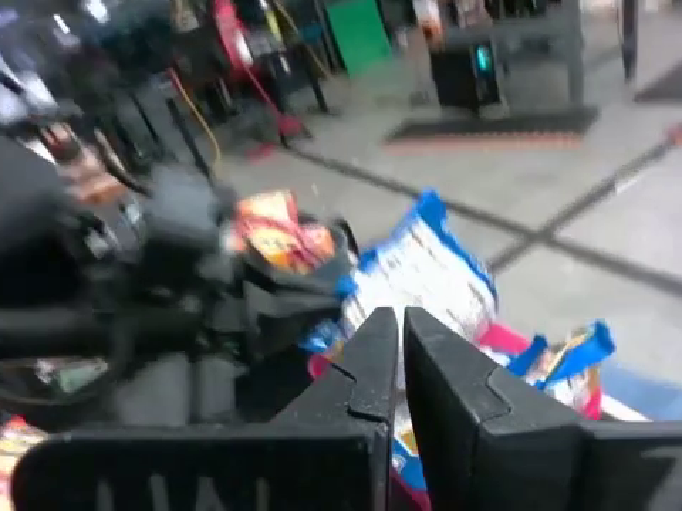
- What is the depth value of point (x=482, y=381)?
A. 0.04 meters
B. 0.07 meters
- B
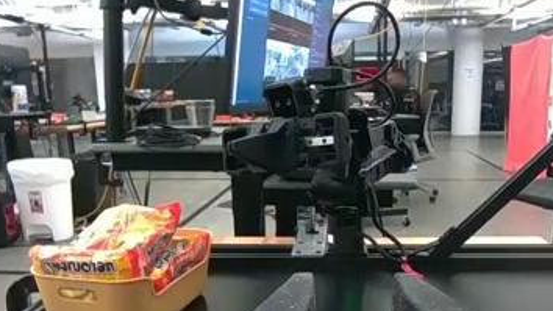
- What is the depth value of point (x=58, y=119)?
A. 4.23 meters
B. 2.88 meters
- A
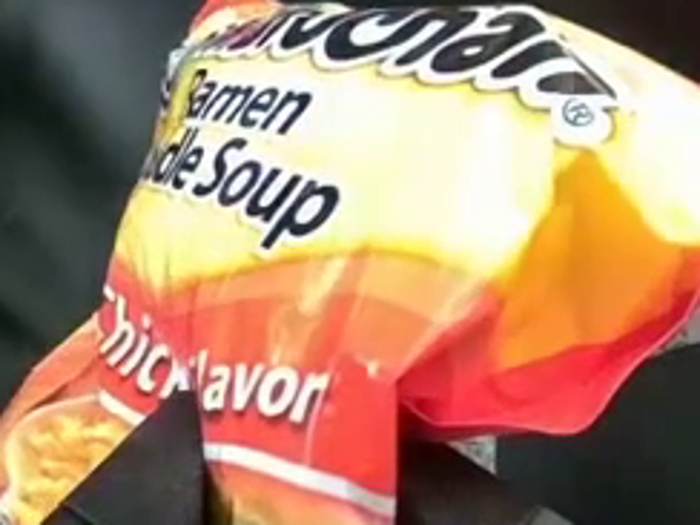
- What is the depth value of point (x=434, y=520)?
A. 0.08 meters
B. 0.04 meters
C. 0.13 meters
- A
